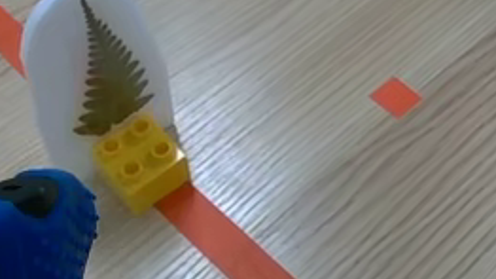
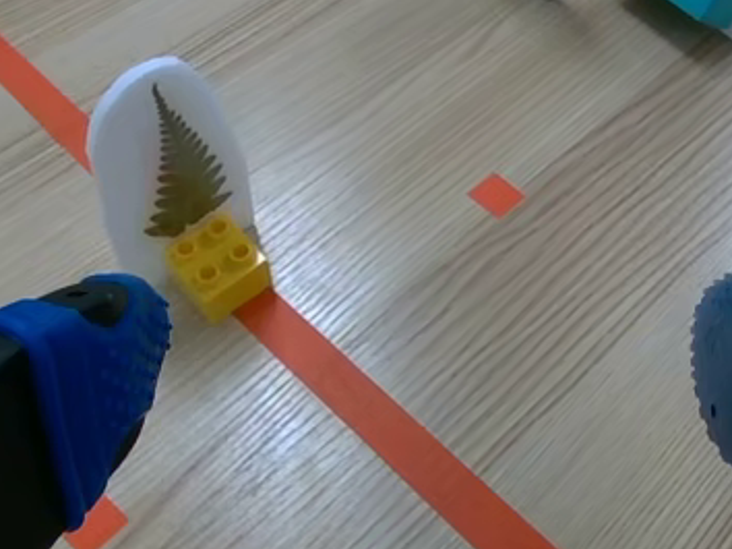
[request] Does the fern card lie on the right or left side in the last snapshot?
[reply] Left
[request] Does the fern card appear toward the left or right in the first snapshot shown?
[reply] Left
